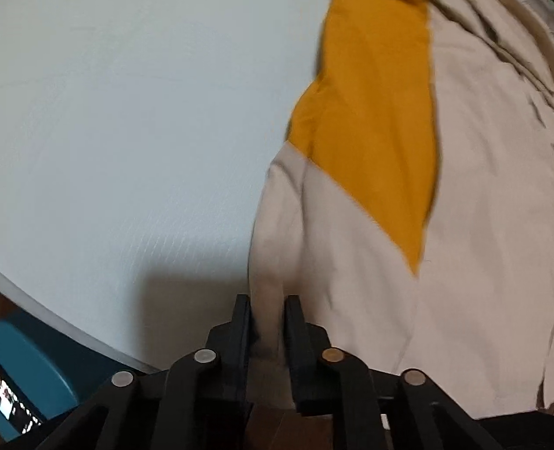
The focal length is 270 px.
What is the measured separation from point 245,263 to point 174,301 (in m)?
0.04

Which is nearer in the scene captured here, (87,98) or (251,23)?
(87,98)

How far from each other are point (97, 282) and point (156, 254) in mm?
38

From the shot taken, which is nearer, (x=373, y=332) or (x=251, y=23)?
(x=373, y=332)

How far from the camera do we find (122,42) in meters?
0.14

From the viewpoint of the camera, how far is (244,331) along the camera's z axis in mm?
92

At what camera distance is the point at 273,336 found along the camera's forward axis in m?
0.11

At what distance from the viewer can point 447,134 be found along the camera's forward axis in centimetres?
16.2

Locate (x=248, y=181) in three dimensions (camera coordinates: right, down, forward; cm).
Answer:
(-1.5, -2.2, 13.9)

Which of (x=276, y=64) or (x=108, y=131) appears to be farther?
(x=276, y=64)

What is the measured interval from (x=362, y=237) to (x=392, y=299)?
0.124 feet

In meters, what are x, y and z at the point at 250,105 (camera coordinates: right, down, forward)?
(-0.015, -0.070, 0.148)

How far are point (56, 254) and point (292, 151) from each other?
0.14 meters

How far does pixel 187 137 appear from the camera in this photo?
139mm

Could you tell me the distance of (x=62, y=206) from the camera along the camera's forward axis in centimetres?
12.0

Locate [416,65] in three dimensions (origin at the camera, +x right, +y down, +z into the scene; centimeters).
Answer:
(11.3, -12.9, 17.0)

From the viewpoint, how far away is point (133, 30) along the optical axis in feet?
0.49

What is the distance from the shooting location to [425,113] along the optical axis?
16.1cm

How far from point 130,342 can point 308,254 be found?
3.98 inches

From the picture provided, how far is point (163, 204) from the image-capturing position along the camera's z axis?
0.427ft

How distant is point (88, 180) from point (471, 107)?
29.0cm
